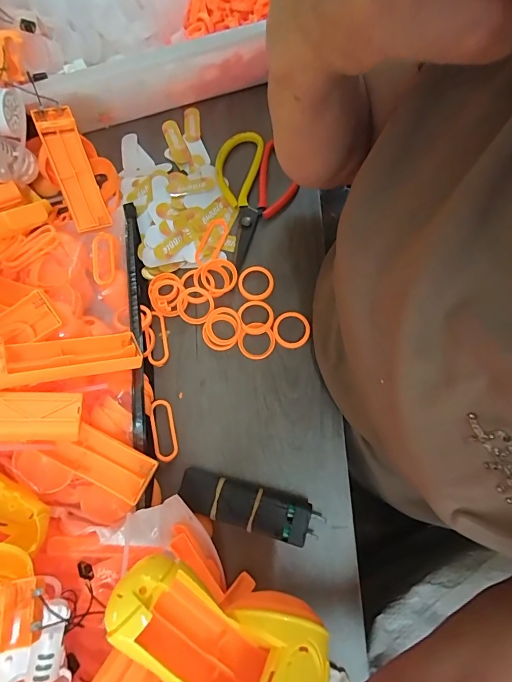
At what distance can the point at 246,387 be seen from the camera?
35.7cm

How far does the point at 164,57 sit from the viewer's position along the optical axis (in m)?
0.349

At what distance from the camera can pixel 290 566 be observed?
322 millimetres

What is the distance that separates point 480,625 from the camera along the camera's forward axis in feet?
0.809

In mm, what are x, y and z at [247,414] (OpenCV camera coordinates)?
(-8, 67, 350)

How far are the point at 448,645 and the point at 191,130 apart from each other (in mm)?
504

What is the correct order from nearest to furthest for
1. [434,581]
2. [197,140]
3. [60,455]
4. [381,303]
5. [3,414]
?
[381,303], [3,414], [60,455], [434,581], [197,140]

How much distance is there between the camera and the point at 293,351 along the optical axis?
1.192 ft

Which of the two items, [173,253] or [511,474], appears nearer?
[511,474]

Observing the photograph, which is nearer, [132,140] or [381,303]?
[381,303]

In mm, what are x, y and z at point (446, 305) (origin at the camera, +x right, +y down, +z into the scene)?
(96, -18, 194)

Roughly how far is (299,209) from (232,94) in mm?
166

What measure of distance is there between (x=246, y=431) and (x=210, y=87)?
370mm

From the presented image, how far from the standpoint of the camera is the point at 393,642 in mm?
363

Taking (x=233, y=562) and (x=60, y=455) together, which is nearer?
(x=60, y=455)

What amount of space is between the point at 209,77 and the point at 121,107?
0.322 feet

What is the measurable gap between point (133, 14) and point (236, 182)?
0.613 feet

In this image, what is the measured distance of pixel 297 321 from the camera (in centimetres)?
37.0

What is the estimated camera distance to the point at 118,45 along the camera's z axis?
1.241ft

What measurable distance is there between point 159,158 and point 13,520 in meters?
0.374

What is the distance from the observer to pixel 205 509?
1.038 feet

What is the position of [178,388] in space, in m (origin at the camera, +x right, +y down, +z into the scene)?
(-0.072, 0.045, 0.359)

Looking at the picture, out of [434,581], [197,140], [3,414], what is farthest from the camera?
[197,140]
